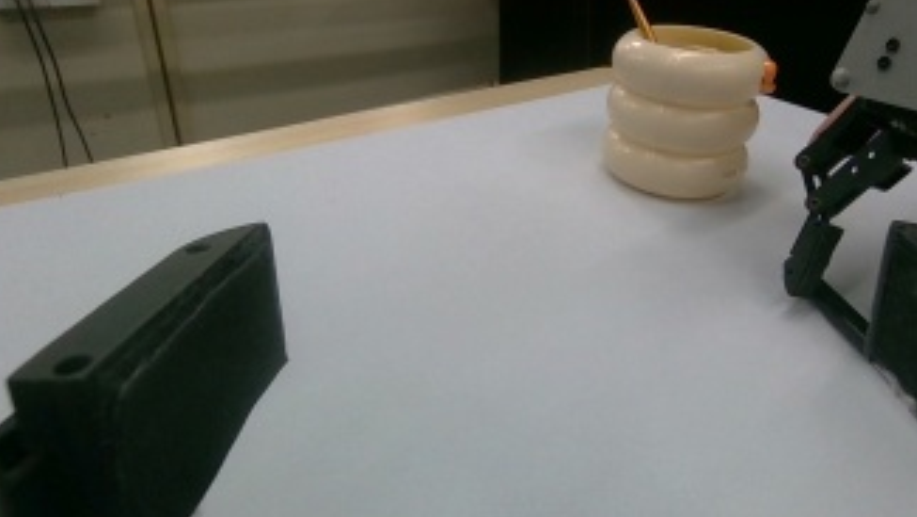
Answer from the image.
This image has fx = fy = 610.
Grasp planning: width of the cream ribbed holder (centimetres)? Leave out the unit.
Answer:
9.8
How far away does the cream ribbed holder sit from the point where this was shot (centimetres)? Leave out the unit.
Answer:
38.2
